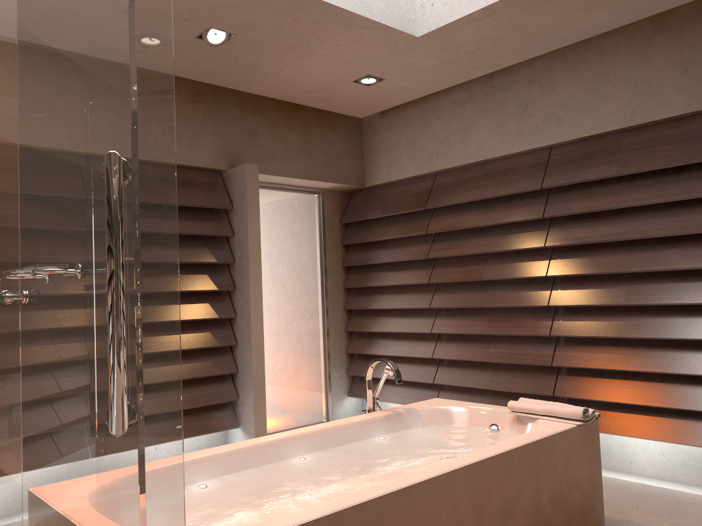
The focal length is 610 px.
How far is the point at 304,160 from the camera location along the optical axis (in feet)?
15.8

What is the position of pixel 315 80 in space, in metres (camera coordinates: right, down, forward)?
(-0.24, -1.21, 4.02)

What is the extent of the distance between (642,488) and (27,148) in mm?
3328

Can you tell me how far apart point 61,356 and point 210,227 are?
332cm

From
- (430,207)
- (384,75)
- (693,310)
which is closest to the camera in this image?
(693,310)

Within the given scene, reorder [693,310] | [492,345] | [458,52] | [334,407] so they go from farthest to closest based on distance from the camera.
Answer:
[334,407], [492,345], [458,52], [693,310]

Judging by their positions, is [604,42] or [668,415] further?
[604,42]

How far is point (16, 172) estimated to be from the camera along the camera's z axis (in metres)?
0.89

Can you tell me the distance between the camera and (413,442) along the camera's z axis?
267 cm

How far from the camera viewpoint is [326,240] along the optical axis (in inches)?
207

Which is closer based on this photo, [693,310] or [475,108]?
[693,310]

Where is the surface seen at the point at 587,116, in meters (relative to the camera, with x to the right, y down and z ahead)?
(1.47, -0.91, 3.77)

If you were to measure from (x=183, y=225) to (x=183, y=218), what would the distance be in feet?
0.22

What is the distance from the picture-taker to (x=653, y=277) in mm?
3477

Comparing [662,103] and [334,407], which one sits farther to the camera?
[334,407]

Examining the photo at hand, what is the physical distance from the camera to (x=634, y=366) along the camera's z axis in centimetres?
348

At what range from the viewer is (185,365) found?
13.1 ft

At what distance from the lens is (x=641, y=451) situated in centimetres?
361

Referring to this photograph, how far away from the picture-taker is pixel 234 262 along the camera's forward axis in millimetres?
4247

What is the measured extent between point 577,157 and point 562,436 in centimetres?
205

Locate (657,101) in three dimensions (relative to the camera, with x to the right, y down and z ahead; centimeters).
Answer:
(174, -92, 346)

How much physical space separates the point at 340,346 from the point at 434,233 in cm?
134

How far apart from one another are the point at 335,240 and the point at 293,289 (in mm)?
619
